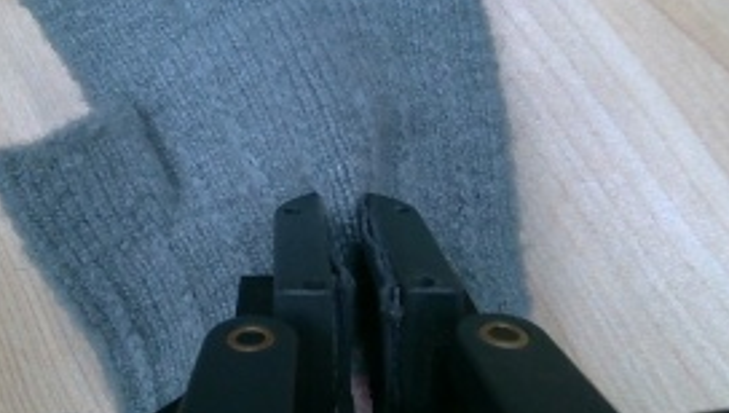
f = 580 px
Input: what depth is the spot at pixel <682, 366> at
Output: approx. 14.7 centimetres
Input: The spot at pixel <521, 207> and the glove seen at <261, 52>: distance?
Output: approx. 8.2 centimetres
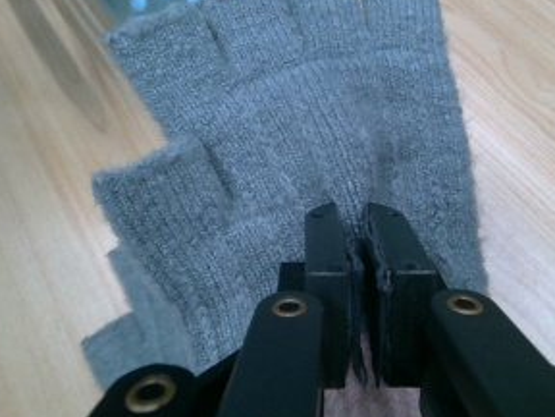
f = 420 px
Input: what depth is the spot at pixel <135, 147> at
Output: approx. 26.7 centimetres
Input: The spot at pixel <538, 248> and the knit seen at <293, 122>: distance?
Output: approx. 17.0 centimetres
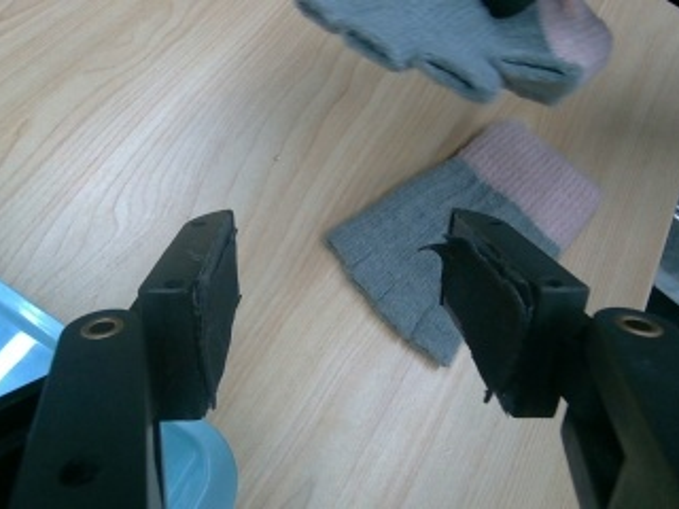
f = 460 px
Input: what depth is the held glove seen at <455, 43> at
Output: approx. 17.2 centimetres
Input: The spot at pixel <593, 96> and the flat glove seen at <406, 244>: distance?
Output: approx. 20.6 centimetres
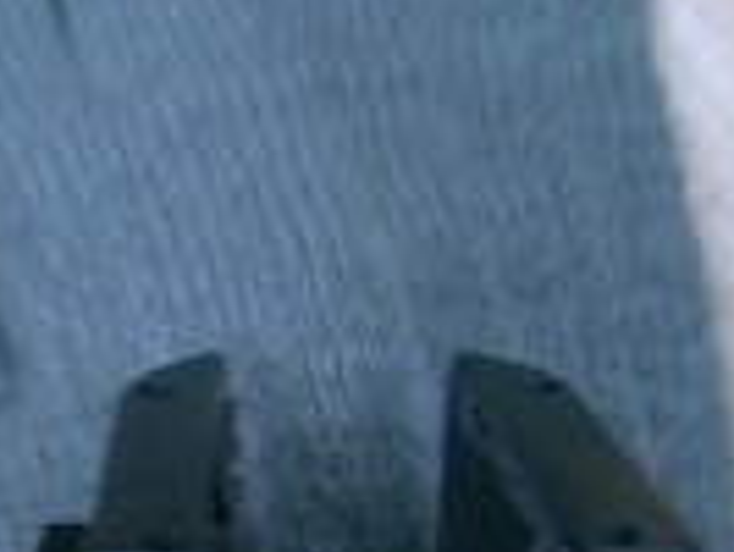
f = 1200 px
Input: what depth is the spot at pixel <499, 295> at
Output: approx. 13.4 centimetres
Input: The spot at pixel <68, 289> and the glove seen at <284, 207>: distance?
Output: approx. 2.6 centimetres
